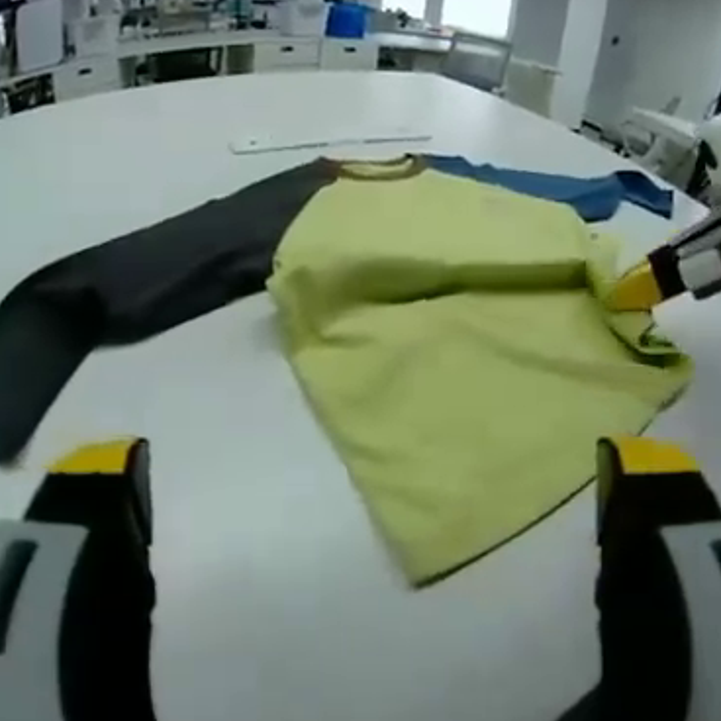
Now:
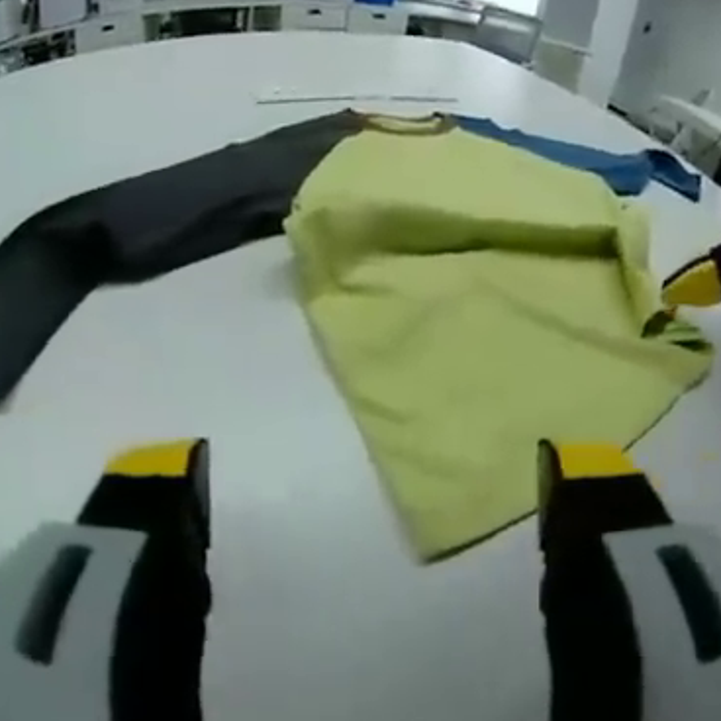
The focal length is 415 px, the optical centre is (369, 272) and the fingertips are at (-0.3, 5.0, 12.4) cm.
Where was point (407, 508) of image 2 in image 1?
[396, 539]
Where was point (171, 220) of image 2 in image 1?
[160, 279]
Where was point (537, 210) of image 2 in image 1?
[509, 249]
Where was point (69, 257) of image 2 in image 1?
[65, 320]
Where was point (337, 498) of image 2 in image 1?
[328, 535]
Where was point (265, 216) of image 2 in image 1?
[248, 275]
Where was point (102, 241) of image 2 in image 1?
[96, 304]
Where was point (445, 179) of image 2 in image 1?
[418, 224]
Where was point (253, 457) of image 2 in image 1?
[248, 502]
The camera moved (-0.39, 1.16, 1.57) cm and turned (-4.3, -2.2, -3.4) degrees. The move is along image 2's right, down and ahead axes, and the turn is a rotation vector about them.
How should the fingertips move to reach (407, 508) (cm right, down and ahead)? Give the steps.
Same point in image 1: (396, 539)
Lens distortion: too large to triangulate
Depth ≈ 14.3 cm
Right of the camera ≈ 1.5 cm
Down from the camera ≈ 9.2 cm
From the fingertips = (right, down, depth) - fingertips = (1.5, 9.2, 14.3) - (-0.3, 5.0, 12.4) = (1.8, 4.2, 1.9) cm
Between the fingers? no
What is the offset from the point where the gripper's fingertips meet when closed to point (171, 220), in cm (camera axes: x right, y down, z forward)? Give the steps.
Same point in image 1: (160, 279)
Lens distortion: too large to triangulate
Depth ≈ 25.4 cm
Right of the camera ≈ -13.2 cm
Down from the camera ≈ -3.5 cm
From the fingertips = (right, down, depth) - fingertips = (-13.2, -3.5, 25.4) - (-0.3, 5.0, 12.4) = (-12.9, -8.5, 13.0) cm
Between the fingers? no
